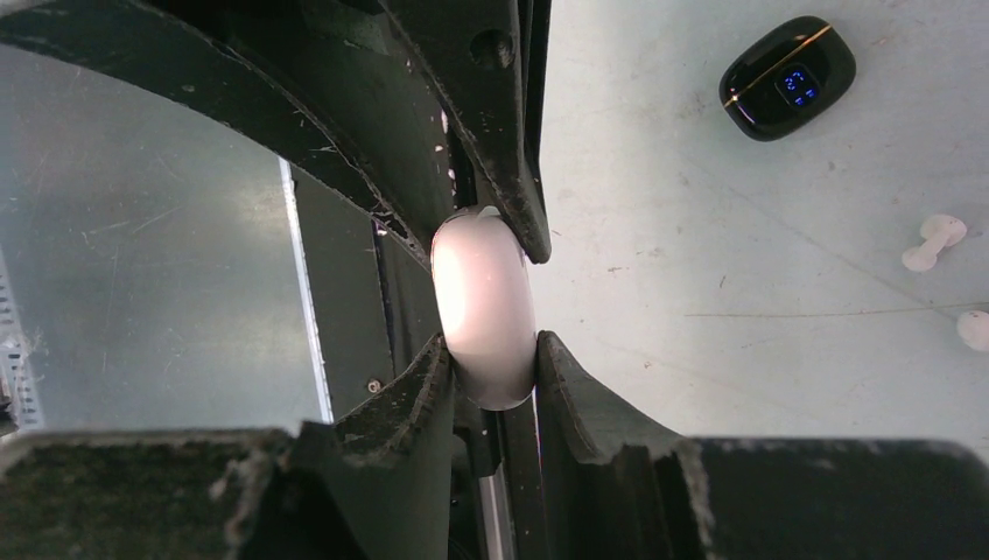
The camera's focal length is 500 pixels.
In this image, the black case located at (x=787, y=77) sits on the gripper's right.
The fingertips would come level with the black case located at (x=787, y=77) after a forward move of 5 inches.
